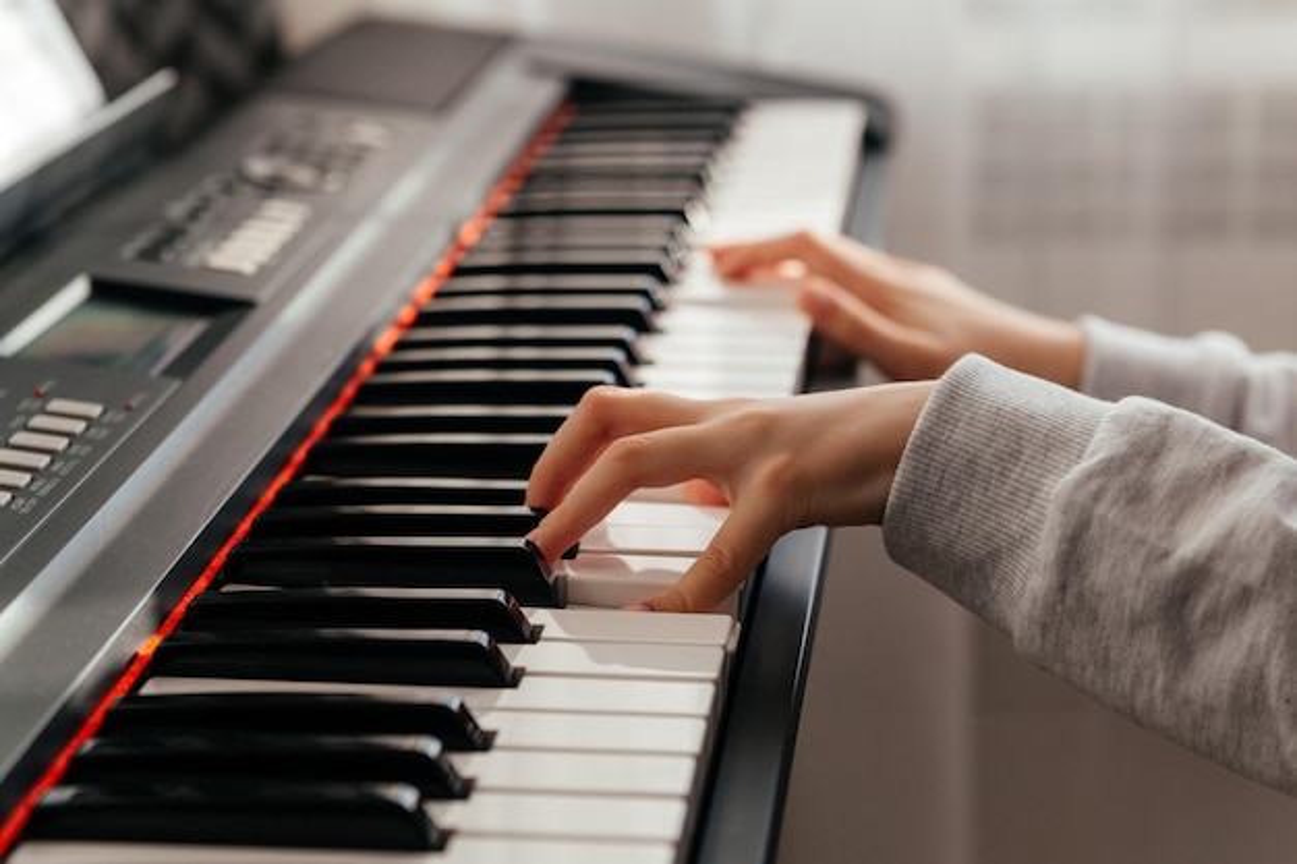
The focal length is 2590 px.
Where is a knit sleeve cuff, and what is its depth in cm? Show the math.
Position in the image: (985, 483)
Edges: (947, 593), (1022, 376)
Span in pixels = sqrt((1022 - 947)^2 + (593 - 376)^2) = 230 px
Real span ≈ 6.0 cm
Depth = focal length * real span / span in pixels = 2590 * 6.0 / 230 = 67.6 cm
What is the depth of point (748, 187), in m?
0.950
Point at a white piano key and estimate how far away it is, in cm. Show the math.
Position in the image: (502, 697)
Edges: (146, 684), (713, 701)
Span in pixels = sqrt((713 - 146)^2 + (701 - 684)^2) = 567 px
Real span ≈ 13.5 cm
Depth = focal length * real span / span in pixels = 2590 * 13.5 / 567 = 61.7 cm
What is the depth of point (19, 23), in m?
0.857
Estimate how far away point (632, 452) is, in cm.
67.6
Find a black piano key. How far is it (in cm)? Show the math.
Position in the image: (241, 815)
Edges: (34, 811), (444, 836)
Span in pixels = sqrt((444 - 34)^2 + (836 - 811)^2) = 411 px
Real span ≈ 9.1 cm
Depth = focal length * real span / span in pixels = 2590 * 9.1 / 411 = 57.3 cm
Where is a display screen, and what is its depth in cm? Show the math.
Position in the image: (117, 336)
Edges: (17, 353), (206, 326)
Span in pixels = sqrt((206 - 17)^2 + (353 - 326)^2) = 191 px
Real span ≈ 5.7 cm
Depth = focal length * real span / span in pixels = 2590 * 5.7 / 191 = 77.3 cm
